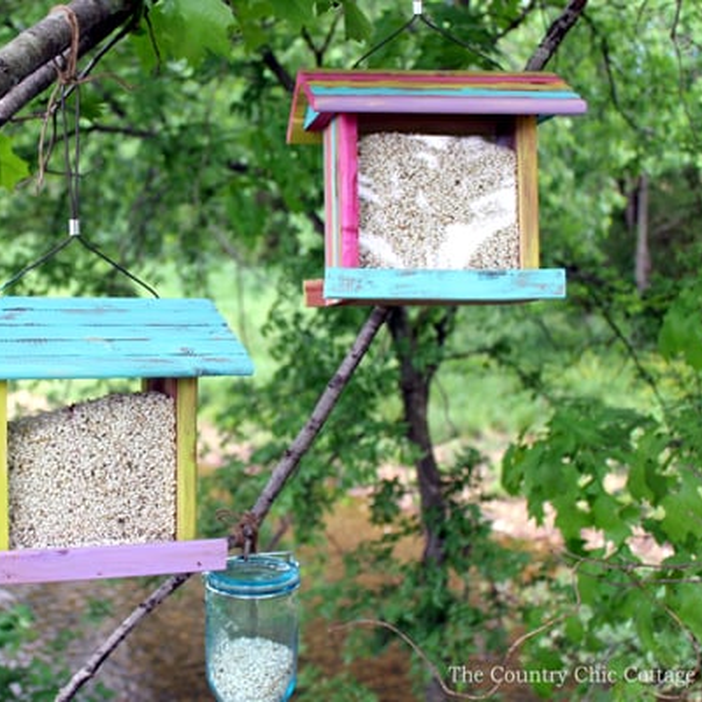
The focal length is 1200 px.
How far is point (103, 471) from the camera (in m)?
2.154
